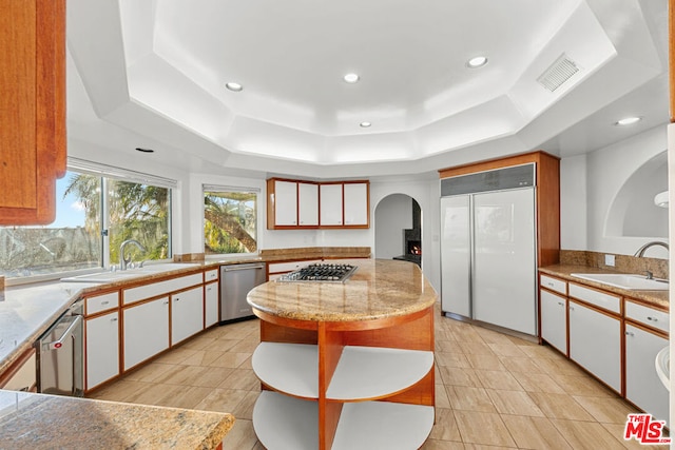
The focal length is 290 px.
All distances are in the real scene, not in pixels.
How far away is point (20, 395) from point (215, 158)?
3155 millimetres

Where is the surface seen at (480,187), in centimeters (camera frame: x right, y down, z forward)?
(181, -48, 362)

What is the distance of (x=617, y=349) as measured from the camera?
6.86 feet

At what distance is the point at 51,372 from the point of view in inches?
63.2

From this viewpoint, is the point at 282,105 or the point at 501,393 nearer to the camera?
the point at 501,393

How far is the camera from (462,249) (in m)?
3.83

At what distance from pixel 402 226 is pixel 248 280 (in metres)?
3.99

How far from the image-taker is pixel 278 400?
1.86 metres

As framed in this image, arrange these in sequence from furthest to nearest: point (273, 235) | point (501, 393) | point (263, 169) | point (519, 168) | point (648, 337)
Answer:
point (273, 235), point (263, 169), point (519, 168), point (501, 393), point (648, 337)

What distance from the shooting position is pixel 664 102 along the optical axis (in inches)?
76.6

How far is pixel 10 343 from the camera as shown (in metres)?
1.15

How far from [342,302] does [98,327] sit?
2046 millimetres

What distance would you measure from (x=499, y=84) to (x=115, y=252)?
14.3ft

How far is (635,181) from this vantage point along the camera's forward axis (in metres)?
2.75

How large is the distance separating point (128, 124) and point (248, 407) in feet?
7.82

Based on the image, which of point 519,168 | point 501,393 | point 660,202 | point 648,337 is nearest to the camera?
point 660,202

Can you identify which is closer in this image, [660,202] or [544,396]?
[660,202]

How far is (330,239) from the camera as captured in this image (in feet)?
17.2

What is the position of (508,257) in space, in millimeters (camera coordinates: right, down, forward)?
(2023, 386, 3369)

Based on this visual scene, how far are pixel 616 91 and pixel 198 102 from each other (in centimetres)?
342

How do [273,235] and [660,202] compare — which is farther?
[273,235]

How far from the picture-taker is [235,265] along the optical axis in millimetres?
3889

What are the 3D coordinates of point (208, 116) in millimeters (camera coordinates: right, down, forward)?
(-1406, -1182, 3105)
